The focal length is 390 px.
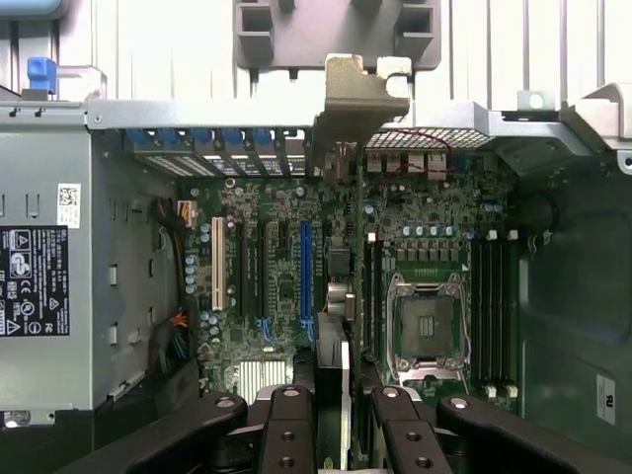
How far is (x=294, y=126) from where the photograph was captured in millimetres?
224

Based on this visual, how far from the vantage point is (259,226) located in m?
0.370

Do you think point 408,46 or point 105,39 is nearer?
point 408,46

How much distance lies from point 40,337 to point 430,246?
31.2 centimetres

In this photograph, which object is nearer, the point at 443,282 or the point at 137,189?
the point at 137,189

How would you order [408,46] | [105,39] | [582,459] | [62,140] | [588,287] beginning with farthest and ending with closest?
1. [105,39]
2. [408,46]
3. [588,287]
4. [62,140]
5. [582,459]

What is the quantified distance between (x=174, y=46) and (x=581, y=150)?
37.1 centimetres

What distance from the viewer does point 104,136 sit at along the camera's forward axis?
235 millimetres

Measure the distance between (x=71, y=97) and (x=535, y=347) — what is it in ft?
1.378

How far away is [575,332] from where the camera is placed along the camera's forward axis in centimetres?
29.7

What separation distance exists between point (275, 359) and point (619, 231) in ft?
0.945

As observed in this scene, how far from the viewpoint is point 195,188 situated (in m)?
0.368

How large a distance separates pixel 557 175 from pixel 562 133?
0.074 metres

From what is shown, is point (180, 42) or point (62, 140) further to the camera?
point (180, 42)

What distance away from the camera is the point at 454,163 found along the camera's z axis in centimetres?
36.6

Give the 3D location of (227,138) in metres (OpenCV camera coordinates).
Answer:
(-0.057, -0.067, 0.253)

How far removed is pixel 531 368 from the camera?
356 mm

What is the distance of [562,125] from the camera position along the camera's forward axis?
0.790ft

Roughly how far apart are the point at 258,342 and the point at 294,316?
0.139 feet

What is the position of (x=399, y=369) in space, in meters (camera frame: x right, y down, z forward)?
(0.080, 0.121, 0.367)

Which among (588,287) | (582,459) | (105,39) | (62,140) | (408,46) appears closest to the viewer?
(582,459)

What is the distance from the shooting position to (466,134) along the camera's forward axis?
0.285 m

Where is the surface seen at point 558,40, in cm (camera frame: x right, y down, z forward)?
(25.4, -20.9, 40.1)
